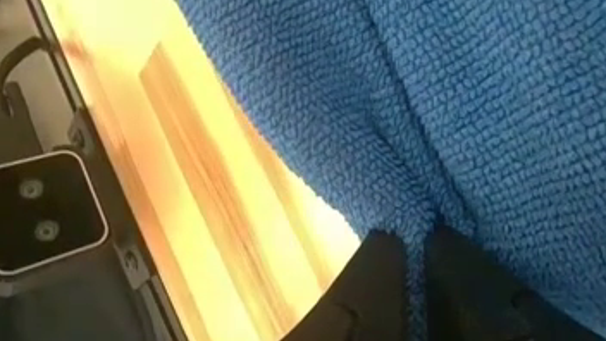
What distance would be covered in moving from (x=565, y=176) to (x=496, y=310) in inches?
0.94

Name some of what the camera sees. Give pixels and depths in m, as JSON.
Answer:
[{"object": "blue towel", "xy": [434, 188], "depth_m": 0.095}]

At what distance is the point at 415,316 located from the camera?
0.088 m

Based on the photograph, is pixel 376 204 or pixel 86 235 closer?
pixel 376 204

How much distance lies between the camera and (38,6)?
25.3 centimetres

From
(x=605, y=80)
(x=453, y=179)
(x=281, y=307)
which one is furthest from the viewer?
(x=281, y=307)

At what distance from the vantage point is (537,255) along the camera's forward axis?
86mm

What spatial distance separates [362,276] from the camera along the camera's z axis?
80 mm

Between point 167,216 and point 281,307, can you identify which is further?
point 167,216

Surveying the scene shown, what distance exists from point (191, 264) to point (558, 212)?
0.147 m

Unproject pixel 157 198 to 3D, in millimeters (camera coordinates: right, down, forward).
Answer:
(-53, 10, 211)

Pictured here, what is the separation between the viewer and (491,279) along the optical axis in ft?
0.252

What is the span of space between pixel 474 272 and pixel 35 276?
0.582 ft

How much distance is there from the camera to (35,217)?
21.4 cm

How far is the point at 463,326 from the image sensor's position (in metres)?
0.066

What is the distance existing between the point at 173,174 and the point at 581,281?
0.474ft

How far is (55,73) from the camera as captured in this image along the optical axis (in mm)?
256

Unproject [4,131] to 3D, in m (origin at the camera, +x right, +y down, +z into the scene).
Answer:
(-0.120, -0.016, 0.232)
